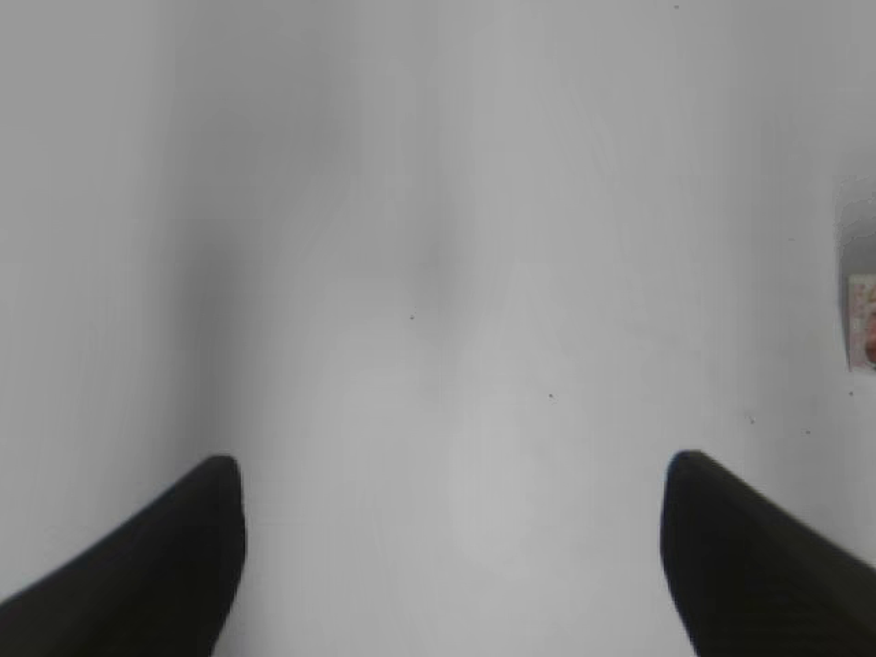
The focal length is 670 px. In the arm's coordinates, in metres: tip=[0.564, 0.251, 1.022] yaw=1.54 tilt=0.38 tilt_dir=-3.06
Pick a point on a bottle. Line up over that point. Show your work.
Bottle: pixel (862, 322)
Going straight down, the gripper lands at: (463, 377)
Offset right in the picture ≈ 0.202 m
Offset up in the picture ≈ 0.032 m
Picture right, in the arm's axes = (cos(yaw), sin(yaw)) = (cos(1.54), sin(1.54)) = (0.031, 1.000)
Picture up, in the arm's axes = (-sin(yaw), cos(yaw)) = (-1.000, 0.031)
Move = offset right × picture right + offset up × picture up = 0.202 × (0.031, 1.000) + 0.032 × (-1.000, 0.031) = (-0.026, 0.203) m
New position = tip + move = (0.564, 0.251) + (-0.026, 0.203) = (0.538, 0.454) m
Length of the move = √((-0.026)² + 0.203²) = 0.205 m
Lined up before moving (within 0.02 m)? 0.205 ≥ 0.02, so no
